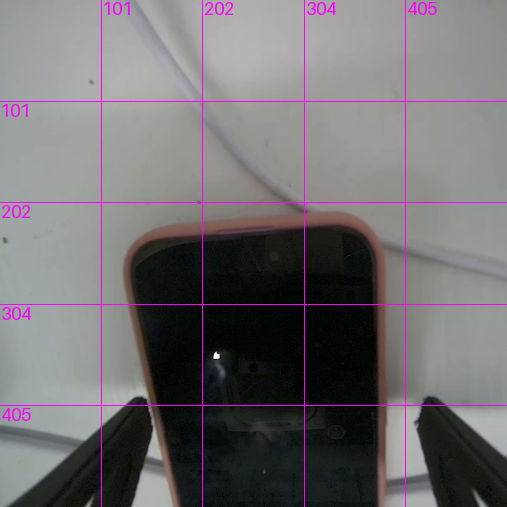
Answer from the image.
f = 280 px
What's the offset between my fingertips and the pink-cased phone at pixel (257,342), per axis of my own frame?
Expressed in the hand's own frame, the displacement to the pink-cased phone at pixel (257,342) is 0.3 inches left, 1.0 inches up and 0.1 inches forward.
